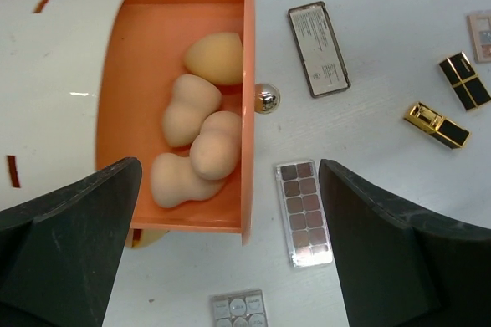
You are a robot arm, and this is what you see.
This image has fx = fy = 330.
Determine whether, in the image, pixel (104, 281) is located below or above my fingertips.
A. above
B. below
B
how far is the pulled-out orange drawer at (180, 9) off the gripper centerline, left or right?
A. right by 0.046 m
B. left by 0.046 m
B
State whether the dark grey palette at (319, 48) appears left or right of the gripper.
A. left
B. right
B
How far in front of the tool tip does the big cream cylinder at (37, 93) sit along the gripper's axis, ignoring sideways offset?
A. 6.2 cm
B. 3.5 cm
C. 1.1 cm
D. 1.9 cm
A
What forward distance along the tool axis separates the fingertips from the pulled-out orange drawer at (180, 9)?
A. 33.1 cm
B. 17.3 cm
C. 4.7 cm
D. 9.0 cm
B
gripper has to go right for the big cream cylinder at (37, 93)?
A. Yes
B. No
B
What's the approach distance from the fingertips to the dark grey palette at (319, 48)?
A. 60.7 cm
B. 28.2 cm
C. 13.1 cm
B
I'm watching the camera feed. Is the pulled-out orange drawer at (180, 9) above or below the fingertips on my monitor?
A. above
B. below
A
